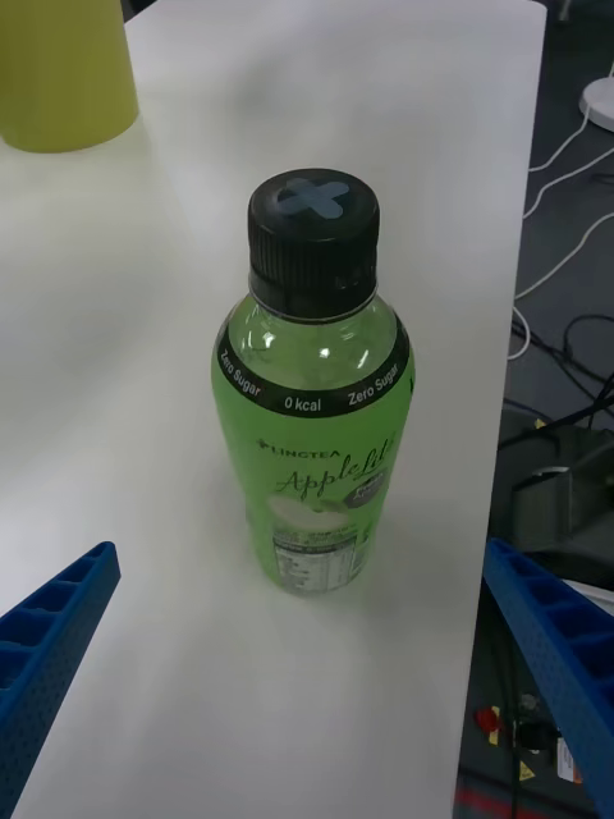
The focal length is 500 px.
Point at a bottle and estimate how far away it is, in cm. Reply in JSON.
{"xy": [312, 390], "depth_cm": 13.0}
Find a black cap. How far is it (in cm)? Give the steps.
Location: (312, 243)
Opposite edges: (314, 169), (314, 320)
Size in the image = 320 - 169 = 151 px
Real size ~ 3.5 cm
Depth = focal length * real size / size in the image = 500 * 3.5 / 151 = 11.6 cm
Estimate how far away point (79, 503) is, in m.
0.30
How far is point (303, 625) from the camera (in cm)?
26.0
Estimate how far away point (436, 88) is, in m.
0.61
